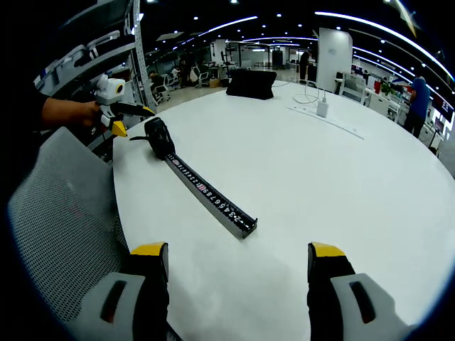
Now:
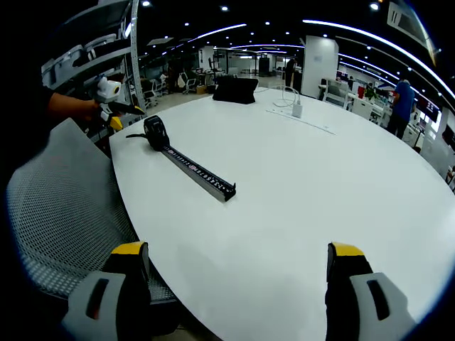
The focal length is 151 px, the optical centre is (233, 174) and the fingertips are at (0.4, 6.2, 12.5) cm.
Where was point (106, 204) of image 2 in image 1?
[104, 221]
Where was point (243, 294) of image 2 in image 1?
out of view
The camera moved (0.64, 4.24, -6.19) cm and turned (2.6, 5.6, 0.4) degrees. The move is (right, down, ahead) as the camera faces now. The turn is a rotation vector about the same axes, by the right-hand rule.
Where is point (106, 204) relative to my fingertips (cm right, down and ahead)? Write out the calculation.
Same point in image 1: (104, 221)
Lens distortion: too large to triangulate
Depth ≈ 20.7 cm
Right of the camera ≈ -24.1 cm
Down from the camera ≈ 5.8 cm
From the fingertips = (right, down, depth) - fingertips = (-24.1, 5.8, 20.7) - (0.4, 6.2, 12.5) = (-24.5, -0.4, 8.2) cm
Between the fingers? no
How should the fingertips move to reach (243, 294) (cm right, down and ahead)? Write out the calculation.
Same point in image 1: out of view, so can't triangulate
Depth ≈ 13.3 cm
Right of the camera ≈ 1.2 cm
Down from the camera ≈ 13.9 cm
From the fingertips = (right, down, depth) - fingertips = (1.2, 13.9, 13.3) - (0.4, 6.2, 12.5) = (0.8, 7.7, 0.8) cm
Between the fingers? no
